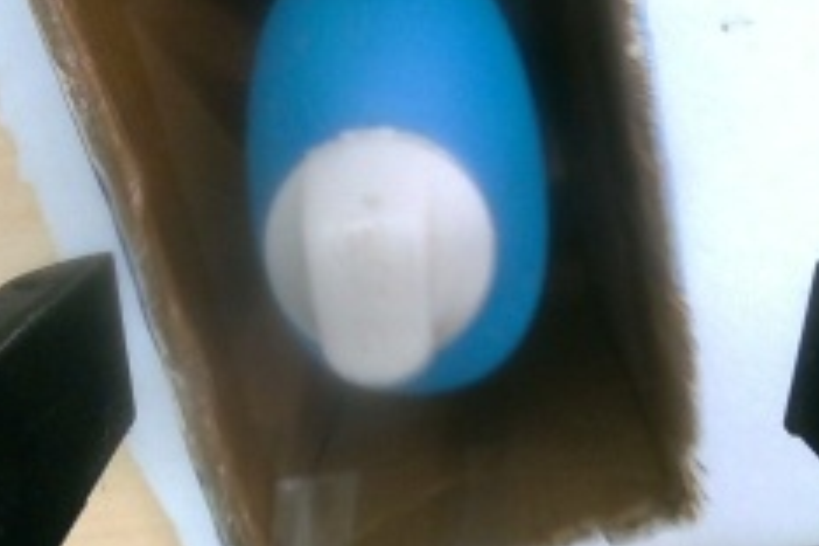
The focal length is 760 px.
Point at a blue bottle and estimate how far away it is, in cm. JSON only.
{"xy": [393, 134], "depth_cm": 10.8}
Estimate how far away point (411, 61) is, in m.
0.12
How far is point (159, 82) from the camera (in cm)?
16.7
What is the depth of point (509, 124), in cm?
12.4
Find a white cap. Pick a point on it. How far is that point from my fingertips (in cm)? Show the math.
Where the fingertips would meet: at (446, 317), depth ≈ 11.4 cm
White cap: at (379, 236), depth ≈ 9.8 cm
Forward = object depth - fingertip depth = 9.8 - 11.4 = -1.6 cm
Right of the fingertips ≈ -1.0 cm
Down from the fingertips ≈ -1.1 cm
Total distance = sqrt(forward^2 + right^2 + down^2) = sqrt((-1.6)^2 + (-1.0)^2 + (-1.1)^2) = 2.2 cm
